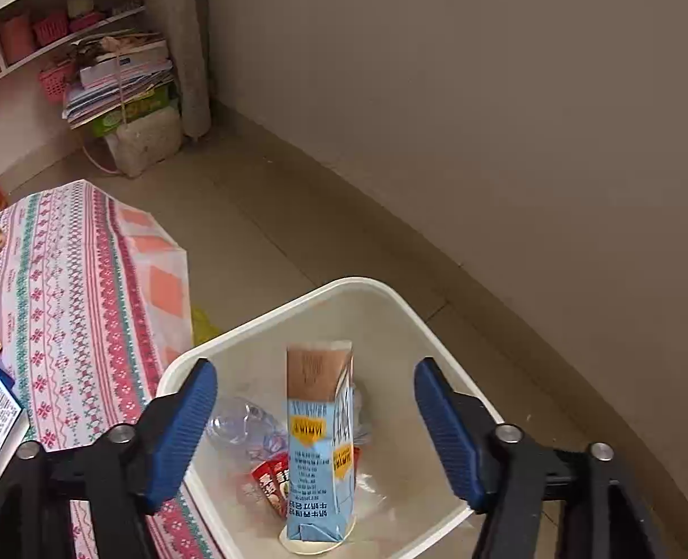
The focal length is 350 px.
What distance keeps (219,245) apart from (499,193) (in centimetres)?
52.9

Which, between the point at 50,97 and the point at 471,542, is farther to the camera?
the point at 50,97

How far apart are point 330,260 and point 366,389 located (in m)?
0.302

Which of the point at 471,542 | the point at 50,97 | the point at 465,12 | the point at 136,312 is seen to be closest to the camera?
the point at 136,312

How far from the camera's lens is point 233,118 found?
2.892 ft

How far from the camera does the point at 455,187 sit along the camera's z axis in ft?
1.601

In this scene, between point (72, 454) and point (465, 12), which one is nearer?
point (72, 454)

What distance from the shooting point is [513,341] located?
1.740 feet

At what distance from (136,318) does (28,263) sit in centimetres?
20.0

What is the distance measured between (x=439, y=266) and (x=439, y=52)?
1.156 ft

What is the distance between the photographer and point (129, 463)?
59 millimetres

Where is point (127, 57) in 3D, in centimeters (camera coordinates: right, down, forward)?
(-53.5, -56.6, 62.2)

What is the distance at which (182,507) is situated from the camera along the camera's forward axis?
186mm

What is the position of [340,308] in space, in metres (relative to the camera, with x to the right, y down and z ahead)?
(-0.004, 0.027, 0.321)

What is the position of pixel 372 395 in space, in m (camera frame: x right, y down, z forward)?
(0.037, 0.144, 0.416)

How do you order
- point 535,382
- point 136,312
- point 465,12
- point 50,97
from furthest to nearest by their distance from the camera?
point 50,97, point 535,382, point 465,12, point 136,312

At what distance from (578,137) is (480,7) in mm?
190

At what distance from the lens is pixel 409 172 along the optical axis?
1.790ft

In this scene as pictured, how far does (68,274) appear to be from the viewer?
0.297 metres

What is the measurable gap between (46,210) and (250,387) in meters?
0.398

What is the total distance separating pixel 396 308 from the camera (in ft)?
0.985

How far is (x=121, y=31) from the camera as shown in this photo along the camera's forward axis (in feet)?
1.931

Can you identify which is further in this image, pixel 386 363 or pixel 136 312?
pixel 386 363
